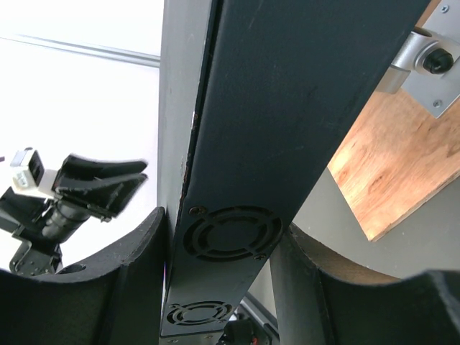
Q1. You're trying to reach the wooden board seen at (397, 157). Move left or right?
[A] right
[B] left
A1. [A] right

Q2. The wooden board seen at (397, 157): how far in front of the fingers, along the direction the hand points?
[A] 37 cm
[B] 80 cm
[C] 175 cm
[D] 17 cm
A2. [D] 17 cm

